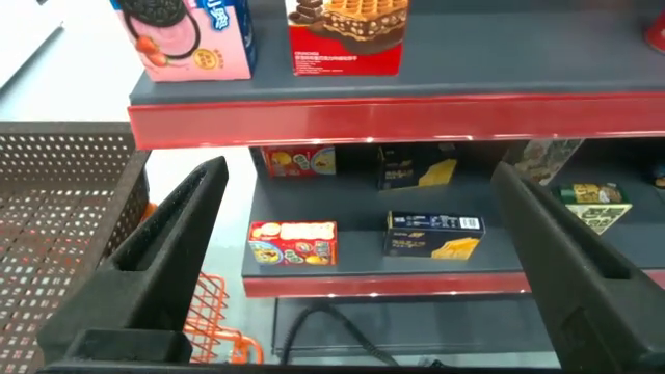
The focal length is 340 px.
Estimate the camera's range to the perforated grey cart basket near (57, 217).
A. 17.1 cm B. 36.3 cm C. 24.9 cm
B. 36.3 cm
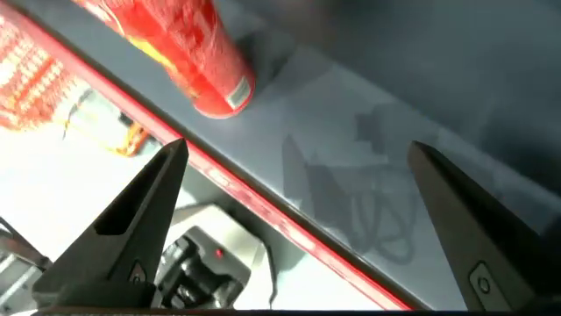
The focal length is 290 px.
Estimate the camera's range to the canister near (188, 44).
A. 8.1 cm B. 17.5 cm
B. 17.5 cm
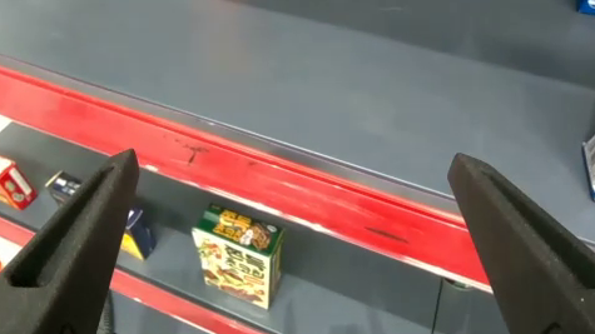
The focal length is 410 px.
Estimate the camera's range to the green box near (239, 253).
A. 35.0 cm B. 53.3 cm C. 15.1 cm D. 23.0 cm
B. 53.3 cm
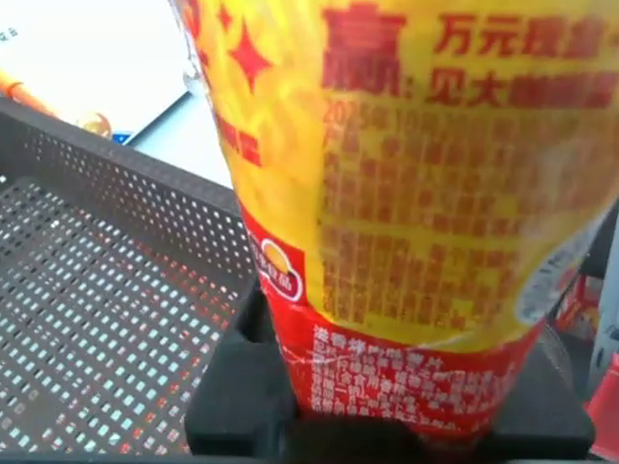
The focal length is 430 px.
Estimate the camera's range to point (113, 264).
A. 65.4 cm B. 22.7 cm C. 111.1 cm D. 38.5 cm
D. 38.5 cm
